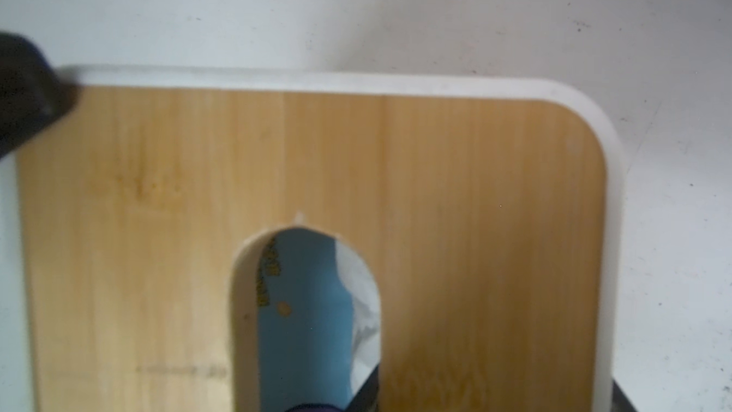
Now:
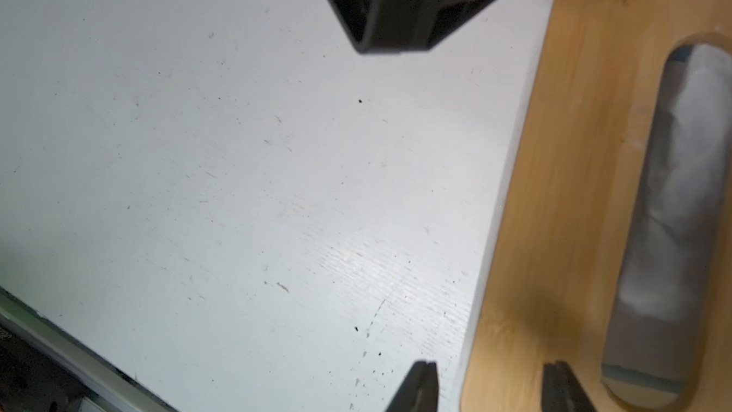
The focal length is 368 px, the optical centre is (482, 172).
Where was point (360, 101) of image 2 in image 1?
hidden
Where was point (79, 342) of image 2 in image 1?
out of view
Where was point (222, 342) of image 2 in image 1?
out of view
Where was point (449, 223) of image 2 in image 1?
hidden
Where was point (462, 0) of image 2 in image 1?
moved
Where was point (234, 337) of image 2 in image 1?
out of view
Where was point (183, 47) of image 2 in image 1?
out of view
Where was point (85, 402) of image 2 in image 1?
out of view
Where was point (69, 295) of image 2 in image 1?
out of view
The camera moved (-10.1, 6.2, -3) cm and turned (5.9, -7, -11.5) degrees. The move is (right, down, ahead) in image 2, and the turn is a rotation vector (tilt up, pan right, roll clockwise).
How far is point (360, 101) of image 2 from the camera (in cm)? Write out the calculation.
Same point in image 1: hidden, so can't triangulate
Estimated depth ≈ 24.0 cm
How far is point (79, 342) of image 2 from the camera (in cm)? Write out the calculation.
Same point in image 1: out of view, so can't triangulate
Estimated depth ≈ 28.1 cm
